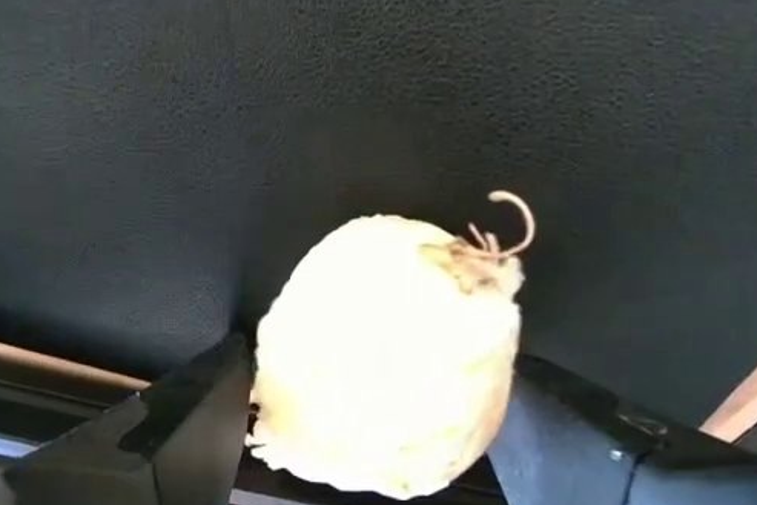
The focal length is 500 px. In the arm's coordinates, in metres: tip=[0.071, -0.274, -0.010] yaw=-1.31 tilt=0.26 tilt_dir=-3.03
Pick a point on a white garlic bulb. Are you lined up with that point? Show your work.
White garlic bulb: pixel (381, 353)
Where the gripper would land: (362, 352)
Gap right in the image: about 0.001 m
Gap up in the image: about 0.017 m
Image right, in the arm's axes = (cos(yaw), sin(yaw)) = (cos(-1.31), sin(-1.31)) = (0.258, -0.966)
Image up, in the arm's axes = (-sin(yaw), cos(yaw)) = (0.966, 0.258)
Move = gap right * image right + gap up * image up = 0.001 * (0.258, -0.966) + 0.017 * (0.966, 0.258) = (0.017, 0.003) m
Target = tip + move = (0.071, -0.274) + (0.017, 0.003) = (0.088, -0.271) m
Length of the move = sqrt(0.017^2 + 0.003^2) = 0.017 m
Lined up (within 0.02 m)? 0.017 < 0.02, so yes
